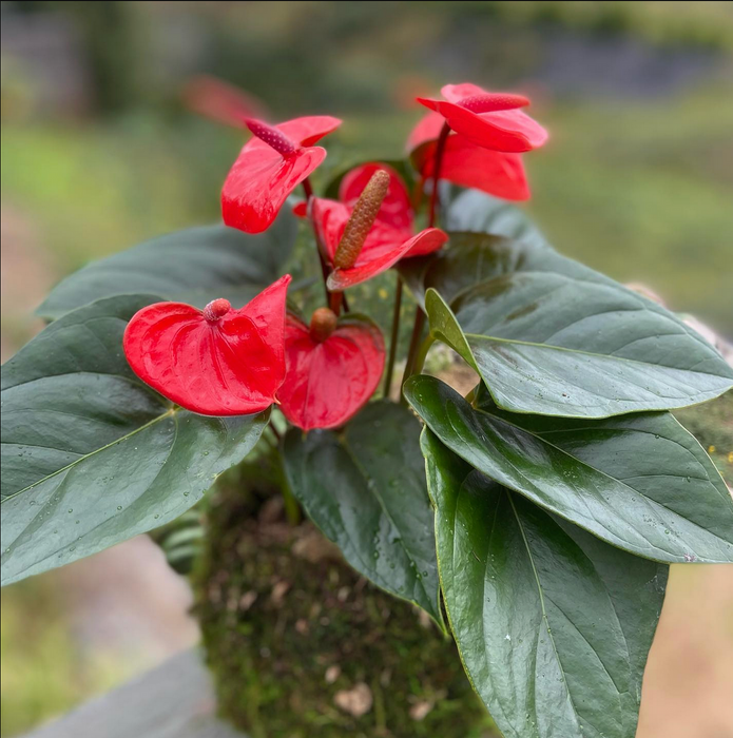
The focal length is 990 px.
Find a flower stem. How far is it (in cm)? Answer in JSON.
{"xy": [317, 238], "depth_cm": 49.2}
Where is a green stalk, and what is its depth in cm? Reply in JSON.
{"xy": [393, 337], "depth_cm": 55.5}
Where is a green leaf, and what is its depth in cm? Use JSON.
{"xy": [182, 268], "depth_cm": 57.8}
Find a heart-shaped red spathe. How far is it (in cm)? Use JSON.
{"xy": [212, 352], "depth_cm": 44.0}
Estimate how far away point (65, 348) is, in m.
0.461
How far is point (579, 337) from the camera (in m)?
0.471
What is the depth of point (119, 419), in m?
0.462
